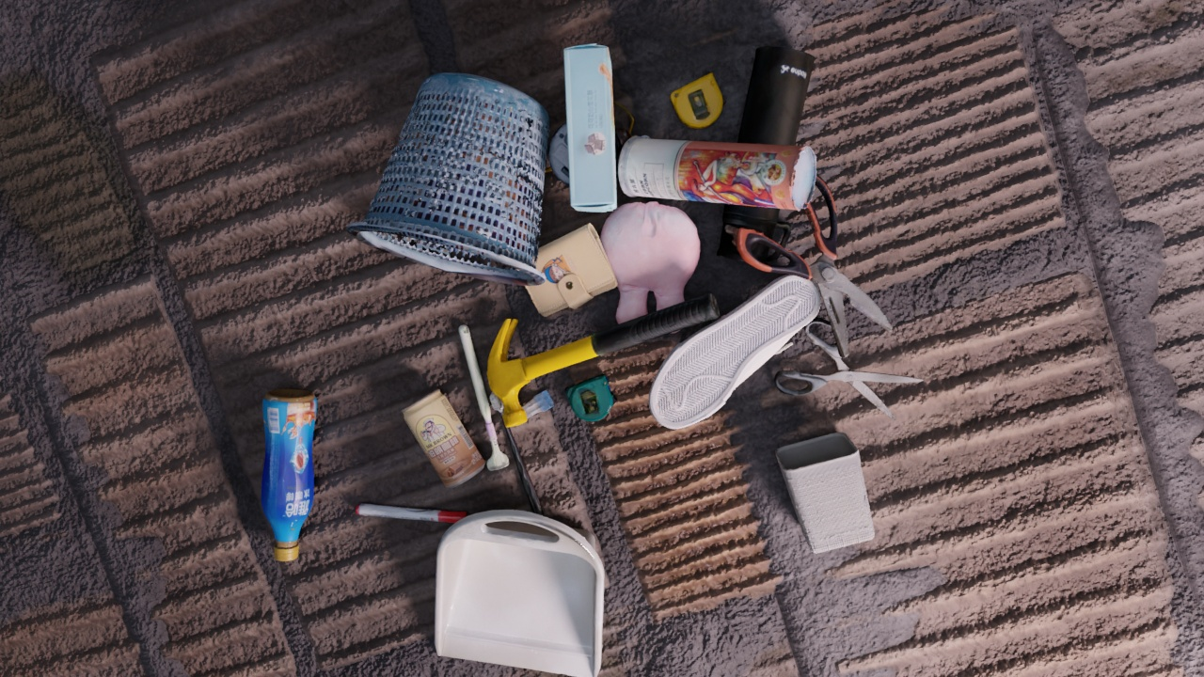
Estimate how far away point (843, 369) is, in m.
1.04
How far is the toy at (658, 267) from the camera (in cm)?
104.1
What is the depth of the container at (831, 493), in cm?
104.4
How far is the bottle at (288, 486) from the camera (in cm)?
110.5
